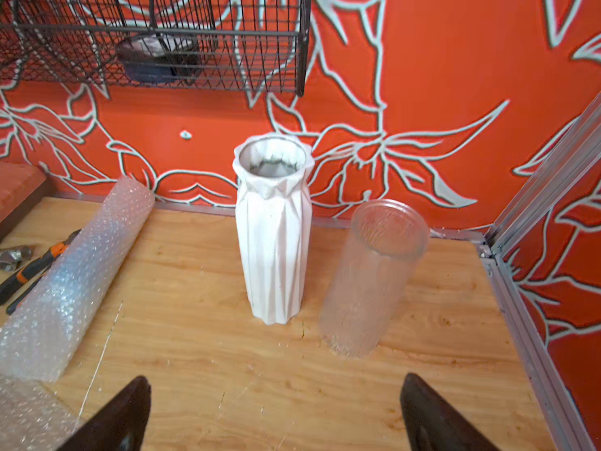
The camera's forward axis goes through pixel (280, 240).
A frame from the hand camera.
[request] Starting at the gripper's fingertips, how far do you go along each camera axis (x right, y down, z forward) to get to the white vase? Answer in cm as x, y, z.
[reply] (-0.4, -12.1, 17.4)
